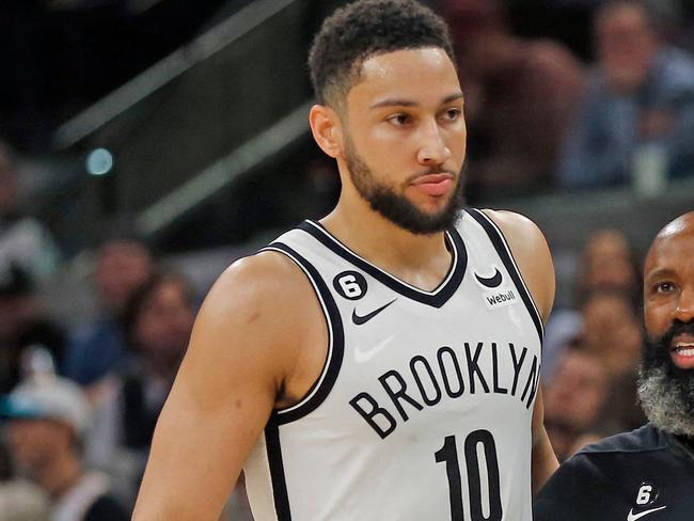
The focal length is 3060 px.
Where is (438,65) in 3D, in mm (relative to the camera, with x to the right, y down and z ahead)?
(184, -392, 6156)

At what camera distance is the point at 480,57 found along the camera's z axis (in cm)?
1557

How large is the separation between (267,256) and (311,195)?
398 inches

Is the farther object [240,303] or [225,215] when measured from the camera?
[225,215]

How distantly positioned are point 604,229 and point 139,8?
20.8 ft

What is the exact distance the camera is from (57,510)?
11.7m

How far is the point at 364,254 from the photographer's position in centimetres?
636

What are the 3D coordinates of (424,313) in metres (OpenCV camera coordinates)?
(0.16, 0.11, 6.25)

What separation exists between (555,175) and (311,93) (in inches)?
104

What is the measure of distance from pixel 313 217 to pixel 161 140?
190cm

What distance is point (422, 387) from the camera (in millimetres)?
6102

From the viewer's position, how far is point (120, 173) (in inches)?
692

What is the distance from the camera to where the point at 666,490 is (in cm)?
650

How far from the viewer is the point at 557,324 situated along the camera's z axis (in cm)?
1298

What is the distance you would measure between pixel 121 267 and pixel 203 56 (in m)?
2.78

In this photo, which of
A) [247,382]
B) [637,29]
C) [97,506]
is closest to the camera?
[247,382]

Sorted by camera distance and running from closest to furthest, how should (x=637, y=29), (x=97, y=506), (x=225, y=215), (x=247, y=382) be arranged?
(x=247, y=382), (x=97, y=506), (x=637, y=29), (x=225, y=215)

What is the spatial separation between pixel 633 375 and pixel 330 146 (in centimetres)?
496

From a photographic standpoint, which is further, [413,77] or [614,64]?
[614,64]

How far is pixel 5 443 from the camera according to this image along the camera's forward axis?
1216cm

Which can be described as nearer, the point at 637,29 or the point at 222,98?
the point at 637,29

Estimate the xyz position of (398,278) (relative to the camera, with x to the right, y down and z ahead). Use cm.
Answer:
(11, 4, 635)

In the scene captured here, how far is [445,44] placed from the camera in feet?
20.7
